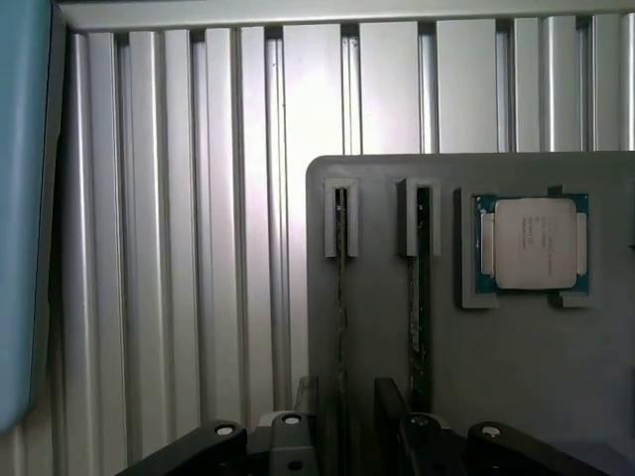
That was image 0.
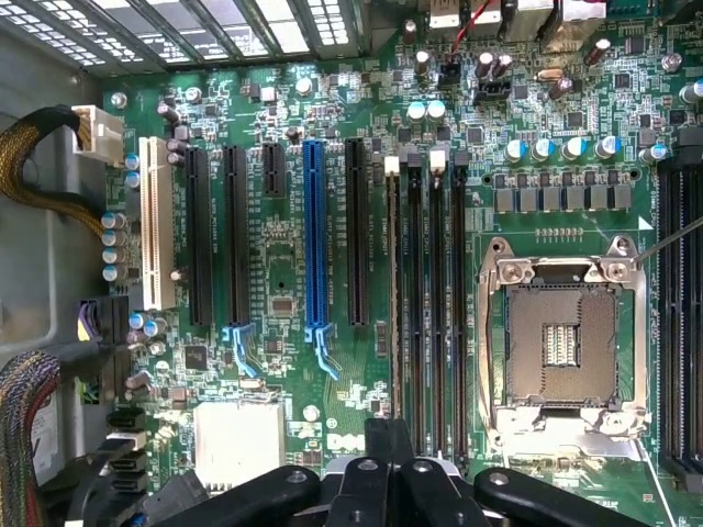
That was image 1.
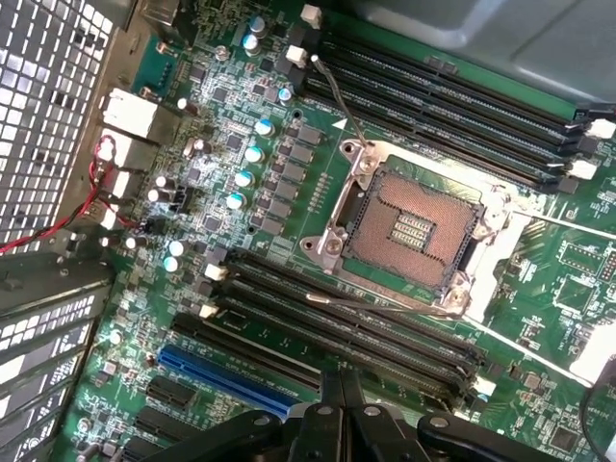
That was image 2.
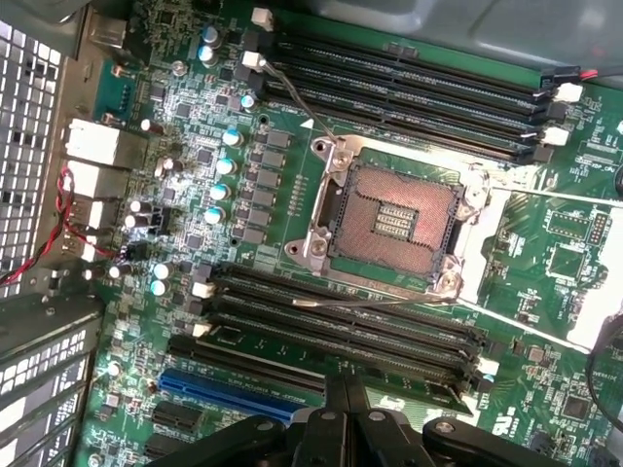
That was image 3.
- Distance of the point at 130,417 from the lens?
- Maybe 22.1 cm.
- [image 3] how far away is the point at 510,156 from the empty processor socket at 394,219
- I get 6.6 cm.
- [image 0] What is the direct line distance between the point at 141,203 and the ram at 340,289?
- Somewhere around 11.4 cm.
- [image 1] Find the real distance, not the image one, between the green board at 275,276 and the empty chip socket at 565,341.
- They're about 14.5 cm apart.
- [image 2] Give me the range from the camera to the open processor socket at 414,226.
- Somewhere near 20.2 cm.
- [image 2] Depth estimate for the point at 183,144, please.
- Roughly 20.9 cm from the viewpoint.
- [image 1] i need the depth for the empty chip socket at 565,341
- Depth: 20.5 cm.
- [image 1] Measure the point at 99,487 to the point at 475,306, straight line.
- 21.7 cm
